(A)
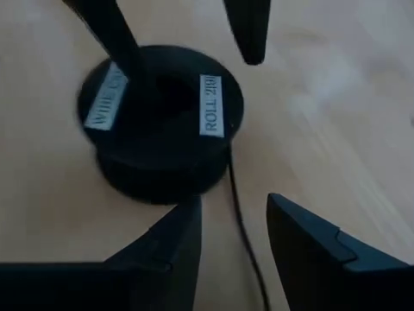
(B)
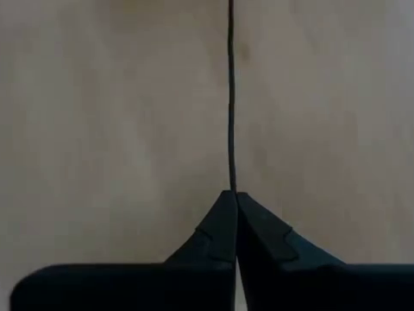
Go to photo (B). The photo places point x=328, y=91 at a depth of 12.3 centimeters.
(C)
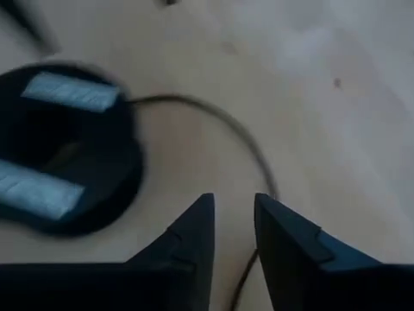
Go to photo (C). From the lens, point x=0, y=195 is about 9.5 centimeters away.
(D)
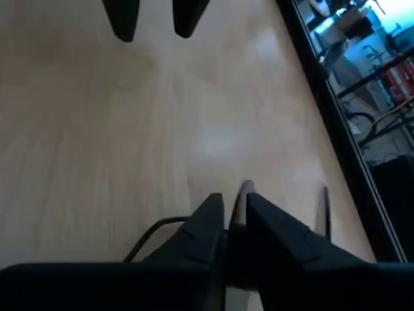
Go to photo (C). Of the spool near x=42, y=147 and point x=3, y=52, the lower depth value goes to the spool near x=42, y=147.
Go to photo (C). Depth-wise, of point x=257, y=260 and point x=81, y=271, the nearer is point x=81, y=271.
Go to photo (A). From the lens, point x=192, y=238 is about 7.7 centimeters away.
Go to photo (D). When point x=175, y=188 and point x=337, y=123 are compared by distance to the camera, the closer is point x=175, y=188.
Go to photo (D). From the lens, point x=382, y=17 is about 278.8 centimeters away.
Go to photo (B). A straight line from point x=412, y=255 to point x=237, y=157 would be 8.3 centimeters long.
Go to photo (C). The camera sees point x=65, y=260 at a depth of 12.2 centimeters.
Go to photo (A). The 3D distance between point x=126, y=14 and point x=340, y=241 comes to 20.7 centimeters.
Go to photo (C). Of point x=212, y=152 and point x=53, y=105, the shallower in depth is point x=53, y=105.
